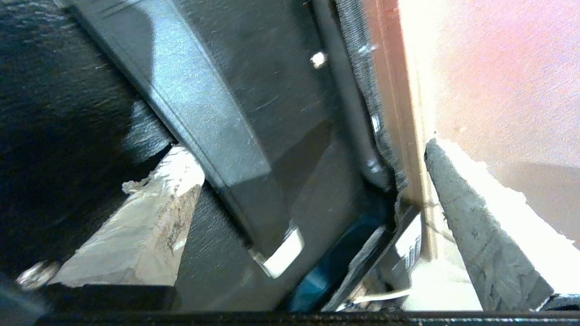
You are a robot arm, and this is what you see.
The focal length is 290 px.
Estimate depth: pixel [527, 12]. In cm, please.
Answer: 26.3 centimeters
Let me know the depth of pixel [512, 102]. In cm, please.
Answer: 32.7 centimeters
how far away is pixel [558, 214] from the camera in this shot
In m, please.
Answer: 0.379 meters
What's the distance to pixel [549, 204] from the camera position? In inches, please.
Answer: 14.9 inches
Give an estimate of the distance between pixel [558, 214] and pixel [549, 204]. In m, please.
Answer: 0.018 meters
